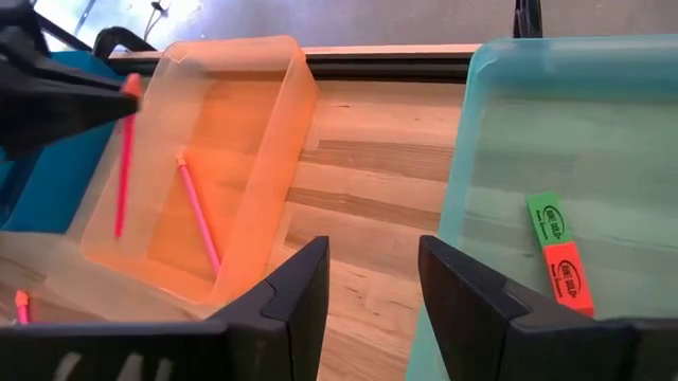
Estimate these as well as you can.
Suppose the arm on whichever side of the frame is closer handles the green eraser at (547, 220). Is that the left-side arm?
no
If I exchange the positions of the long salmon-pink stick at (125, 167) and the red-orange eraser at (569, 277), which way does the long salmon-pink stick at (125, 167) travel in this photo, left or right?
right
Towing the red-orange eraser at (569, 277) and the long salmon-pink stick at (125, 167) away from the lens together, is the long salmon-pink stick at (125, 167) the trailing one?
no
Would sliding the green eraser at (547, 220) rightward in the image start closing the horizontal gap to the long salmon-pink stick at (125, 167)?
no
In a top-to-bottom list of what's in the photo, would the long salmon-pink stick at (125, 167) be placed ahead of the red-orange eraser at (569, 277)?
yes
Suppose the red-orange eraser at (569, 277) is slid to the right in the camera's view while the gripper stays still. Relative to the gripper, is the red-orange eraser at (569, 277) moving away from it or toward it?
away from it
